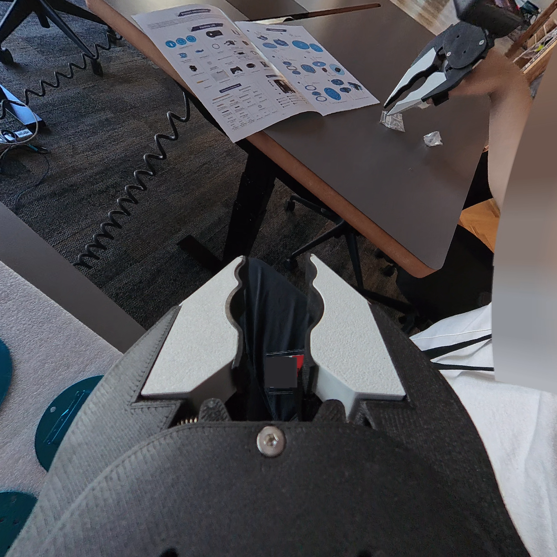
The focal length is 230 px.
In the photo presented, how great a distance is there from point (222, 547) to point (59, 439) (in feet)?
0.85

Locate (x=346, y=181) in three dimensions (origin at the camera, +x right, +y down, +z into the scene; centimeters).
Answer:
(11.1, -15.8, 37.9)

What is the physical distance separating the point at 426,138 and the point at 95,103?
5.353 ft

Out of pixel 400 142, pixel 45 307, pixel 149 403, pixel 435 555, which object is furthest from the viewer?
pixel 400 142

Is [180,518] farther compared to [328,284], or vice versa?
[328,284]

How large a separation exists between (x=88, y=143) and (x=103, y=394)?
1.56m

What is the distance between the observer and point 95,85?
51.54 inches

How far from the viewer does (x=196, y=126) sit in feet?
4.68

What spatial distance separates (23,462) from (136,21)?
59.7 centimetres

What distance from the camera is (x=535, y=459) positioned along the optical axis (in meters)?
0.20

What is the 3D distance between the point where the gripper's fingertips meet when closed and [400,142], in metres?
0.50

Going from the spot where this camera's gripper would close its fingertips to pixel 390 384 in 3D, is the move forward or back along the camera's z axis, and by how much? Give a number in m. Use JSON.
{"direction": "back", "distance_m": 0.088}

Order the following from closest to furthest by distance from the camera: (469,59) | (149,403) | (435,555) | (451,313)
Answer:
1. (435,555)
2. (149,403)
3. (469,59)
4. (451,313)

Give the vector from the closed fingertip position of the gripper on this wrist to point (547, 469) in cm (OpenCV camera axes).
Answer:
(22.5, 17.4, 4.2)

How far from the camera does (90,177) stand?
1073 mm

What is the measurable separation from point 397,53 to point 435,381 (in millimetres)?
1031

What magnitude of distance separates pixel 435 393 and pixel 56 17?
2.13 meters

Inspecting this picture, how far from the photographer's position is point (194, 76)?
0.37m

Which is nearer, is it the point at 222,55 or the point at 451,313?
the point at 222,55

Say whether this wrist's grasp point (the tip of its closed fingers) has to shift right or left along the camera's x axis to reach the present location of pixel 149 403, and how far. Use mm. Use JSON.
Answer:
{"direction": "left", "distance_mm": 33}

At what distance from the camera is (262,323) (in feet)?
1.45

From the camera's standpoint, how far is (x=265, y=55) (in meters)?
0.46

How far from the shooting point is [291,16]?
595mm

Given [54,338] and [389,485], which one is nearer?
[389,485]

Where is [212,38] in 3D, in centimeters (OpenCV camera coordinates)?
(-11.4, -41.5, 40.4)

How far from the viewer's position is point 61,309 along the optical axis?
0.24 m

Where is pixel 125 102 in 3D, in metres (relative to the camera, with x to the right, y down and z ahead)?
(-0.868, -0.997, 1.326)
